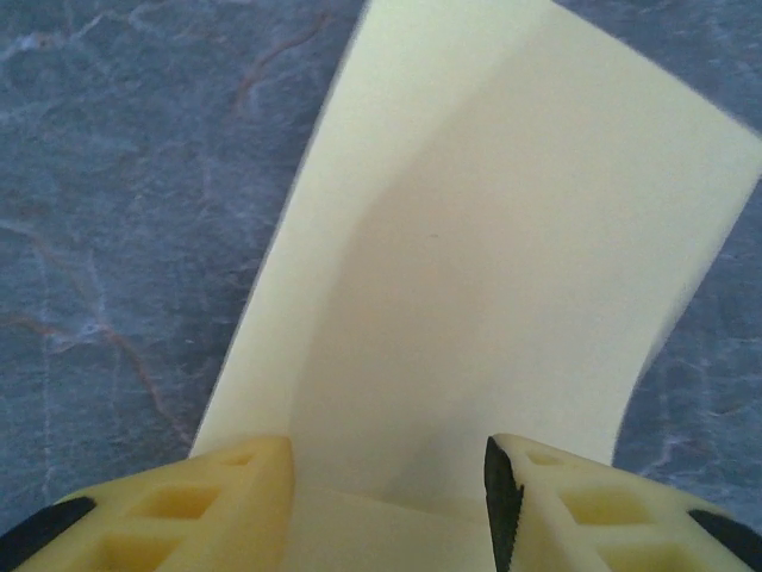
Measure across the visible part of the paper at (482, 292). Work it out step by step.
Real span: about 12.5 cm
Edge pixels: (400, 503), (588, 24)
Span in the image = sqrt((588 - 400)^2 + (503 - 24)^2) = 515 px
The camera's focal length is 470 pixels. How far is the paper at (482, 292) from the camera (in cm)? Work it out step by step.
Distance from the camera = focal length * real span / span in the image = 470 * 12.5 / 515 = 11.4 cm
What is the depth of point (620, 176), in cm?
11.8
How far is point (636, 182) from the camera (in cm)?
12.0
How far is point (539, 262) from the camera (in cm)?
11.1
